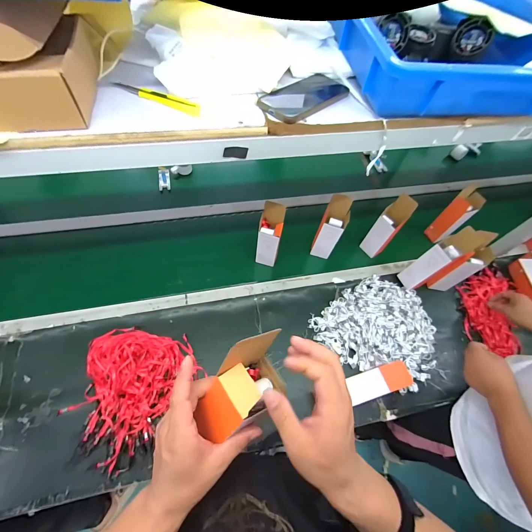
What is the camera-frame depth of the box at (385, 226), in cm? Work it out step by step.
Edges: (411, 197), (364, 253)
Real span across the view ≈ 24.0 cm
Span in the image = √((411 - 364)² + (253 - 197)²) = 73 px
Focal length ≈ 270 px
Distance from the camera = focal length × real span / span in the image = 270 × 24.0 / 73 = 88.8 cm
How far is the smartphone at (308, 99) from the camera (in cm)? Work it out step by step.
Edges: (267, 114), (343, 84)
Real span across the view ≈ 13.5 cm
Span in the image = √((343 - 267)² + (114 - 84)²) = 82 px
Distance from the camera = focal length × real span / span in the image = 270 × 13.5 / 82 = 44.5 cm
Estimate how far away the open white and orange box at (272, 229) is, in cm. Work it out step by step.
Edges: (276, 202), (262, 264)
Real span across the view ≈ 19.6 cm
Span in the image = √((276 - 262)² + (264 - 202)²) = 64 px
Distance from the camera = focal length × real span / span in the image = 270 × 19.6 / 64 = 82.7 cm
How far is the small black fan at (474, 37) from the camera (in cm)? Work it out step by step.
Edges: (451, 37), (493, 37)
Real span across the view ≈ 6.9 cm
Span in the image = 493 - 451 = 42 px
Distance from the camera = focal length × real span / span in the image = 270 × 6.9 / 42 = 44.4 cm
